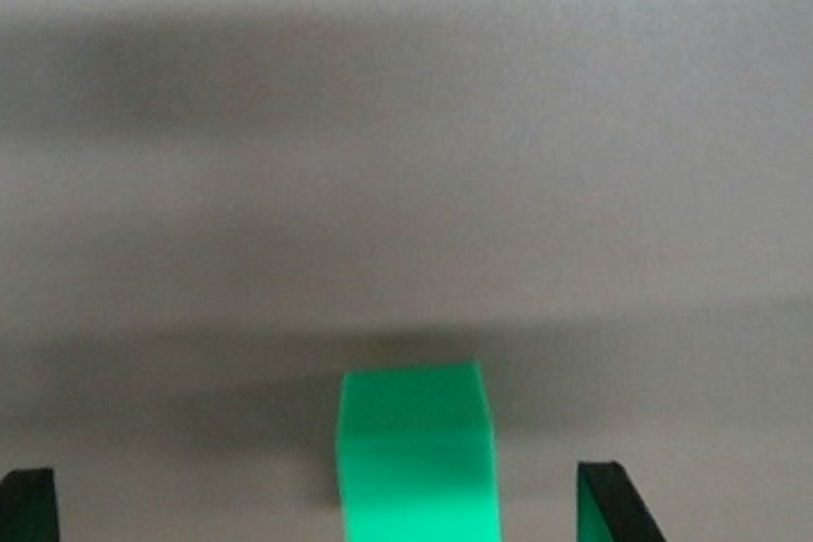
What's the sideways correction so the jaws line up with the bright green cube? No need to be exact.
right 19 millimetres
how far forward along the tool axis is the bright green cube relative to the finger tips
[1] 151 millimetres
[2] 92 millimetres
[3] 56 millimetres
[4] 34 millimetres
4
